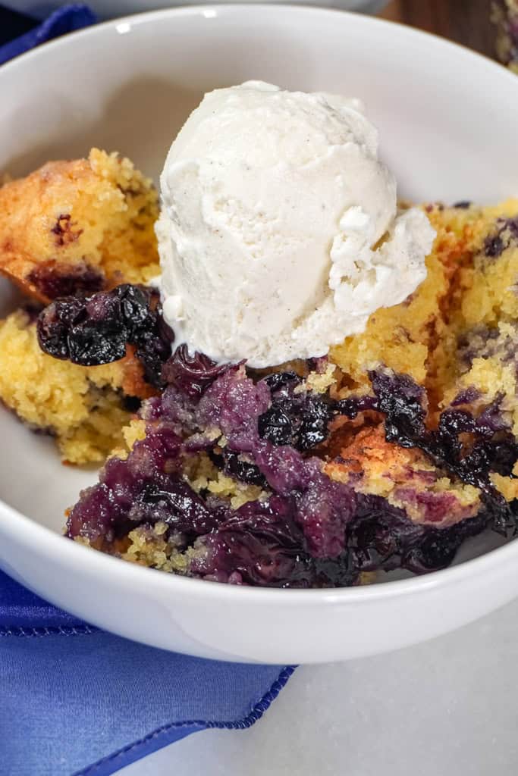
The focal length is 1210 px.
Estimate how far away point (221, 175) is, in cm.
25.3
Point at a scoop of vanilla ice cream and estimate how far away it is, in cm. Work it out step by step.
Location: (280, 226)
Edges: (278, 363), (285, 91)
Size in pixels = √((285 − 278)² + (363 − 91)²) = 272 px
Real size ≈ 5.8 cm
Depth = focal length × real size / size in pixels = 1210 × 5.8 / 272 = 25.8 cm
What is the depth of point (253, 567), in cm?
24.0
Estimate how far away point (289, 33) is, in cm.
30.1
